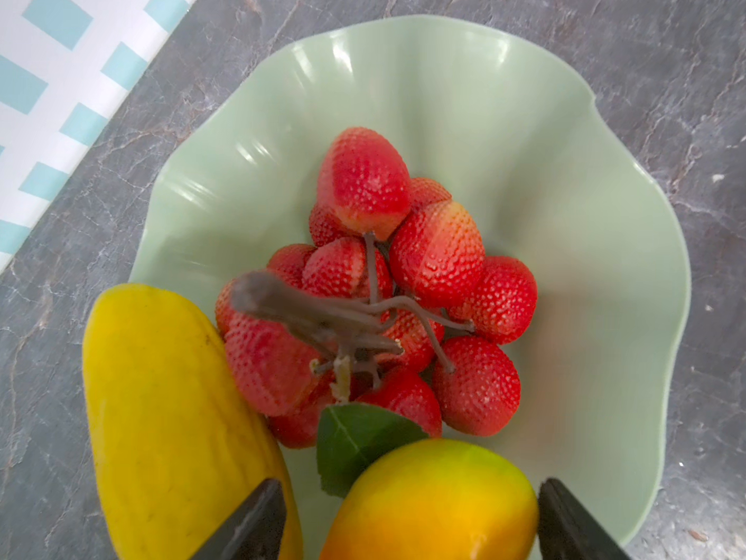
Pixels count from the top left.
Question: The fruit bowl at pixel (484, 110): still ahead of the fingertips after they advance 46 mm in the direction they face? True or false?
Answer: true

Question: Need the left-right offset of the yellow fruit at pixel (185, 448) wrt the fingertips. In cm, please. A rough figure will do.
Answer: left by 7 cm

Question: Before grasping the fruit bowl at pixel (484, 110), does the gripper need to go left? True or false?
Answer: false

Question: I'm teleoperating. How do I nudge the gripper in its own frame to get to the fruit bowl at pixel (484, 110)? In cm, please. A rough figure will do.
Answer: right by 3 cm, then up by 9 cm, then forward by 11 cm

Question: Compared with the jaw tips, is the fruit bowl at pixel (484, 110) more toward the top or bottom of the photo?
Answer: top

